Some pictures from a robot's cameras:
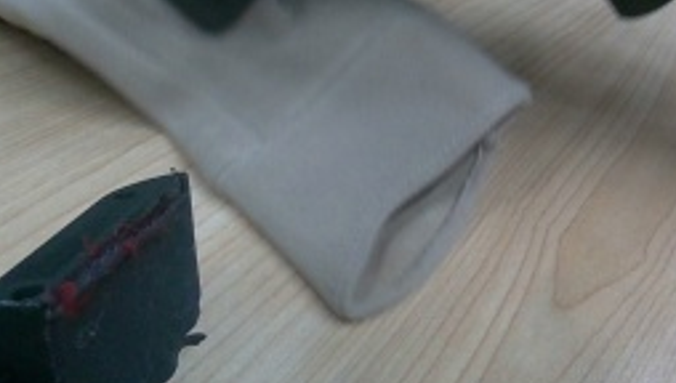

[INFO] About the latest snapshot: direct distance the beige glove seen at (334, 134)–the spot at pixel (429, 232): 1.7 inches
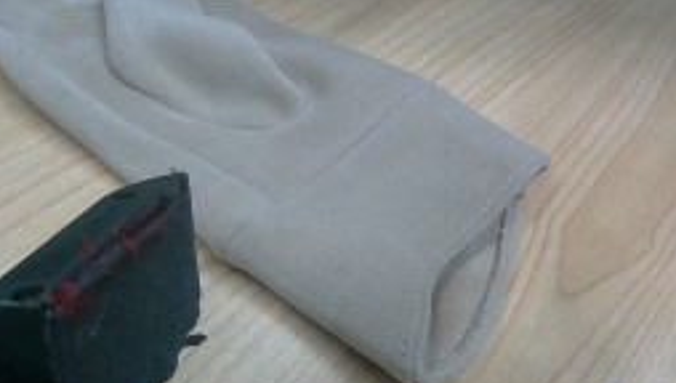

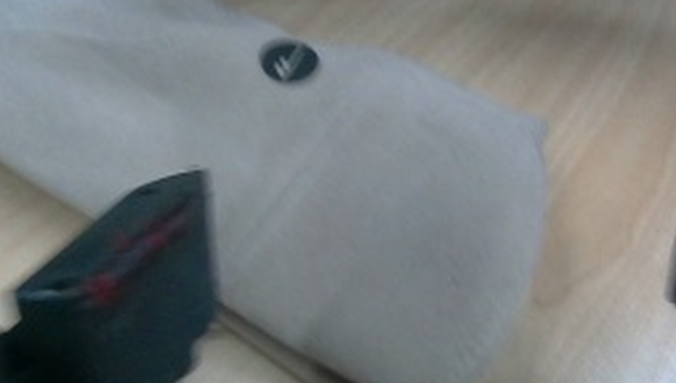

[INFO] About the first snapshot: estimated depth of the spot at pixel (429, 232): 6.4 inches
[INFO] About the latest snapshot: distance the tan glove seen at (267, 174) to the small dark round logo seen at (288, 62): 1.5 inches
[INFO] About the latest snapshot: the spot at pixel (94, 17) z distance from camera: 7.1 inches
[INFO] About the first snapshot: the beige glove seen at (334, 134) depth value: 6.9 inches
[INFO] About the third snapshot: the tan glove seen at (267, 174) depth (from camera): 5.7 inches
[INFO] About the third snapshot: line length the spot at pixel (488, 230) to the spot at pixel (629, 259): 1.7 inches
